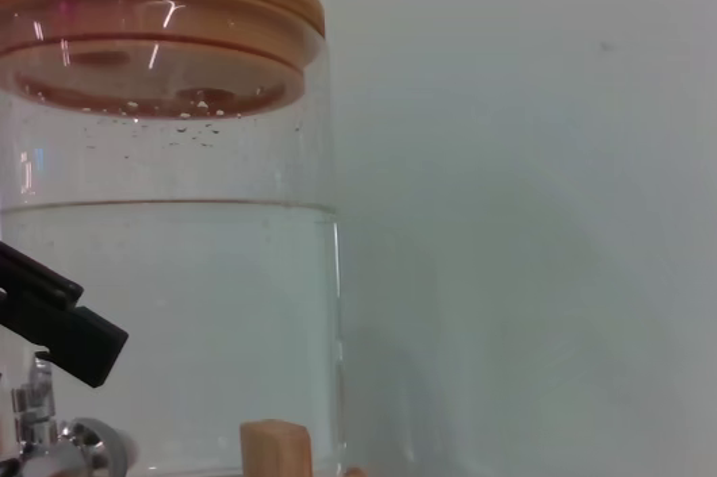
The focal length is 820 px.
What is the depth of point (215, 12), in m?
0.322
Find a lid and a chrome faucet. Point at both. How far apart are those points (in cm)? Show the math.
Lid: pixel (103, 50), depth ≈ 31.1 cm
Chrome faucet: pixel (76, 460), depth ≈ 30.3 cm
Gap in the image plane ≈ 15.3 cm
Depth gap = 31.1 - 30.3 = 0.8 cm
Straight-line distance = √(gap in the image plane² + depth gap²) = √(15.3² + 0.8²) = 15.3 cm
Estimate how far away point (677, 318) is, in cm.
40.6
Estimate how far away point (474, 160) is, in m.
0.457
